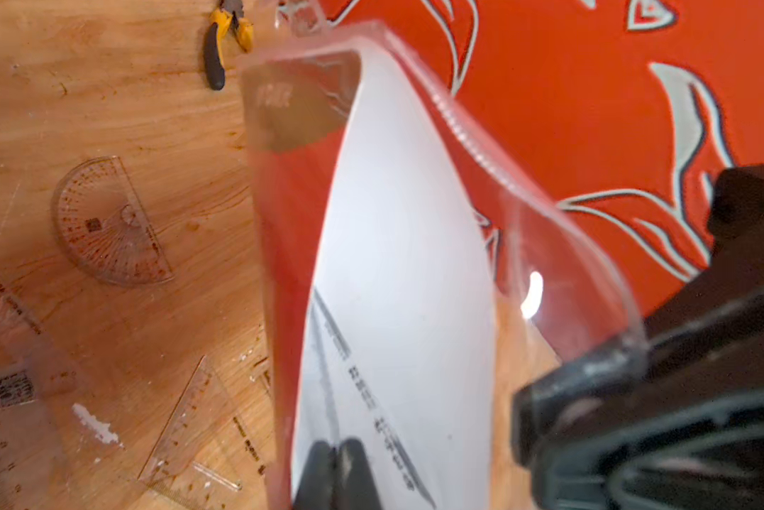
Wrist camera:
On a centred gripper, which side is a bumper pad against the protractor least needed, left or right?
Answer: right
If I widen the canvas only on the side where the protractor lies relative to the gripper, do I extend the right or left edge?
Answer: left
